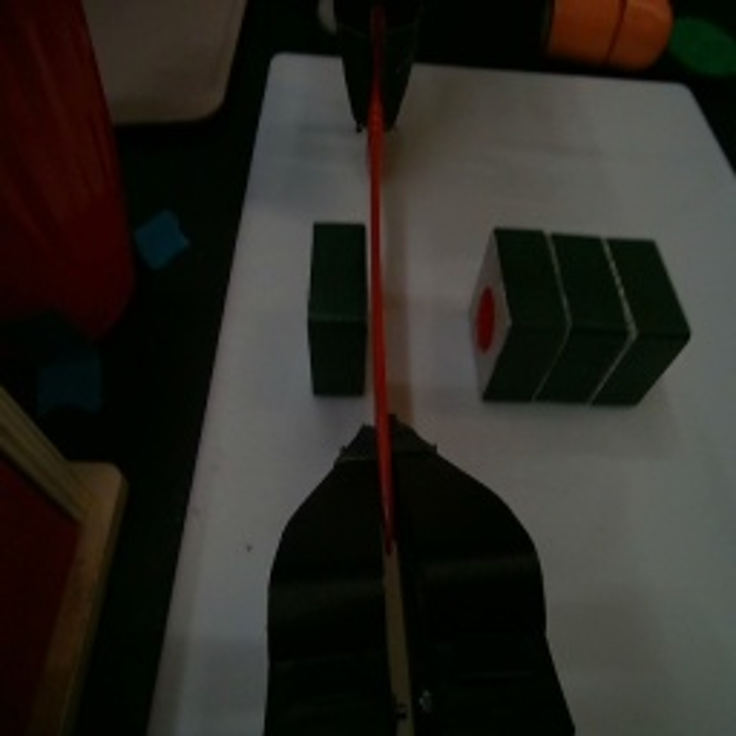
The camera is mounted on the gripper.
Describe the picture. A black gripper holds a thin red blade-like object over a white board, with a single dark green block to its left and a row of three more to its right.
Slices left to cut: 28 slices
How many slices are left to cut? 28 slices
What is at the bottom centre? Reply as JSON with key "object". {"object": "black gripper finger"}
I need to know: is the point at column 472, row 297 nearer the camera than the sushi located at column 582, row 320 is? No
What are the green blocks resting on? A white board
